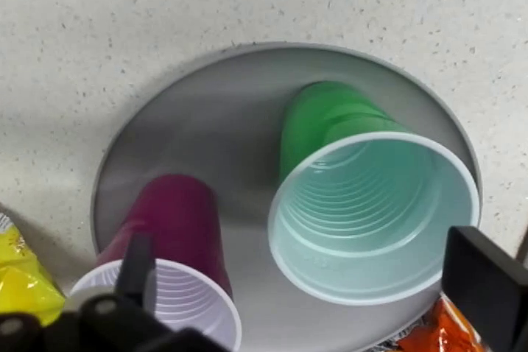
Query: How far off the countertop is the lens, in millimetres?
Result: around 323 mm
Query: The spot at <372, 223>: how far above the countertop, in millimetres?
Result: around 67 mm
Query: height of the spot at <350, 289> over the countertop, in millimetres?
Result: around 109 mm
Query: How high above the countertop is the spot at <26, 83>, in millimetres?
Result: around 0 mm
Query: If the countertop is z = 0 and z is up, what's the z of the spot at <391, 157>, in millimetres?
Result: around 38 mm
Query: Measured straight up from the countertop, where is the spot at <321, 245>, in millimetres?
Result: around 81 mm
